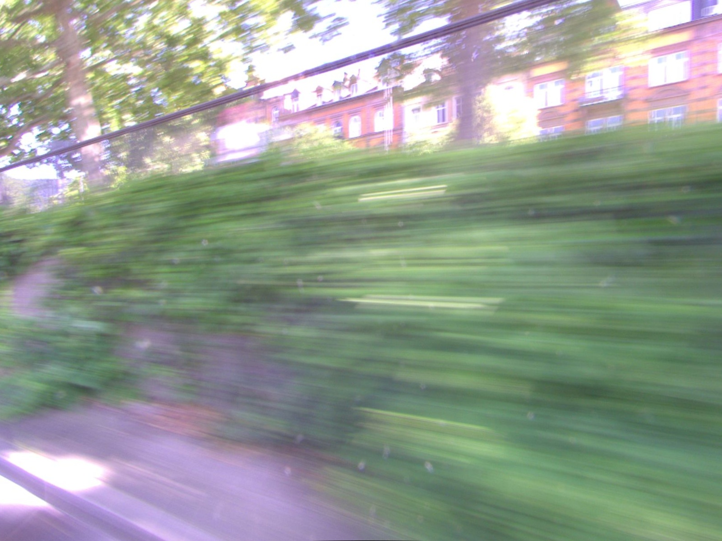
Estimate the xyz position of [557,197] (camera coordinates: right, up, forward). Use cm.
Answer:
(94, 33, 210)

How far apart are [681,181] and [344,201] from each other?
5.72 feet

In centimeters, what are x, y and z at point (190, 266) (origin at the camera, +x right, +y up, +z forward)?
(-136, 3, 355)

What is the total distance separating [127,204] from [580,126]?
366cm

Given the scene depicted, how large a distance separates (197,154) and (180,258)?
3.64 feet

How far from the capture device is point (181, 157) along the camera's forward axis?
3.96 metres

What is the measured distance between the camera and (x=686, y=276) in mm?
1845

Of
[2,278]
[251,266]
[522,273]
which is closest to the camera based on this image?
[522,273]

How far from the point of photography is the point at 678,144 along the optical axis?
2023mm

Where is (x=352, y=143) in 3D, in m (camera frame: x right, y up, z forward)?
(-0.05, 0.72, 2.63)

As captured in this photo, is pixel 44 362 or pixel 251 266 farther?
pixel 44 362

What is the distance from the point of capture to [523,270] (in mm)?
2083

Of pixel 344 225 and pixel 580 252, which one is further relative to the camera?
pixel 344 225

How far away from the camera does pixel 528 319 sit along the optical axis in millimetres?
1886

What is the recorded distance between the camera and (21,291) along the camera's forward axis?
6.26m

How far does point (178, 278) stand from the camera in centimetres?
368

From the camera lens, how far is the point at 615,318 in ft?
5.72

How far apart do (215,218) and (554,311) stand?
259 cm

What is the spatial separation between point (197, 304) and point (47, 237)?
229cm

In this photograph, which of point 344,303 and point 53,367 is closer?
point 344,303

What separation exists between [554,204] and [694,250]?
0.58m

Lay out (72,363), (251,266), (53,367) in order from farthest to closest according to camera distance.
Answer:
(53,367), (72,363), (251,266)

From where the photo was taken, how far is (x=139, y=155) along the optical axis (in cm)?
489
